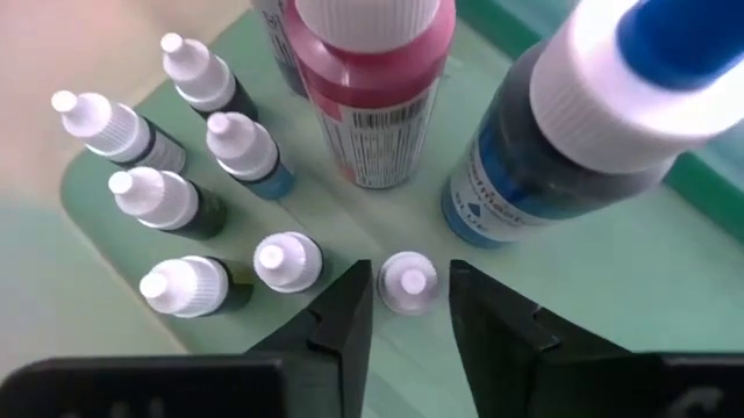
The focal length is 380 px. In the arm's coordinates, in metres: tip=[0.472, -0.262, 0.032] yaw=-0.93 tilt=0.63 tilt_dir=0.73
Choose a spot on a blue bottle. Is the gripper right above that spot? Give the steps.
Blue bottle: at (569, 128)
Going straight down, the gripper lands at: (414, 275)
Offset right in the picture ~ 0.023 m
Offset up in the picture ~ 0.018 m
Picture right, in the arm's axes = (cos(yaw), sin(yaw)) = (cos(-0.93), sin(-0.93)) = (0.598, -0.802)
Picture up, in the arm's axes = (-sin(yaw), cos(yaw)) = (0.802, 0.598)
Move = offset right * picture right + offset up * picture up = 0.023 * (0.598, -0.802) + 0.018 * (0.802, 0.598) = (0.028, -0.008) m
Target = tip + move = (0.472, -0.262) + (0.028, -0.008) = (0.500, -0.270) m
Distance to move = sqrt(0.028**2 + (-0.008)**2) = 0.029 m
Lined up (within 0.02 m)? 0.029 >= 0.02, so no
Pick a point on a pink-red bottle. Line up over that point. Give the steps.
Pink-red bottle: at (371, 80)
Going straight down, the gripper lands at: (414, 275)
Offset right in the picture ~ -0.009 m
Offset up in the picture ~ 0.033 m
Picture right, in the arm's axes = (cos(yaw), sin(yaw)) = (cos(-0.93), sin(-0.93)) = (0.598, -0.802)
Picture up, in the arm's axes = (-sin(yaw), cos(yaw)) = (0.802, 0.598)
Move = offset right * picture right + offset up * picture up = -0.009 * (0.598, -0.802) + 0.033 * (0.802, 0.598) = (0.021, 0.027) m
Target = tip + move = (0.472, -0.262) + (0.021, 0.027) = (0.493, -0.235) m
Distance to move = sqrt(0.021**2 + 0.027**2) = 0.034 m
Lined up before the move (within 0.02 m)? 0.034 >= 0.02, so no
